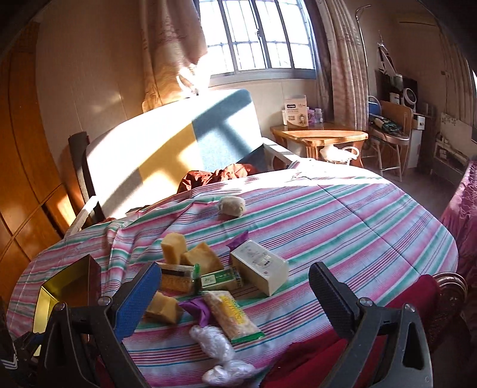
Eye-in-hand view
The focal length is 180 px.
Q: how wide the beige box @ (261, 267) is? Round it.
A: 7 cm.
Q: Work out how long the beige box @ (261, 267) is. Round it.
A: 11 cm.
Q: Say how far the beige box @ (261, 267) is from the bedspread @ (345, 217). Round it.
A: 28 cm.
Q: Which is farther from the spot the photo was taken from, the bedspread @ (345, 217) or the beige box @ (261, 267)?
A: The bedspread.
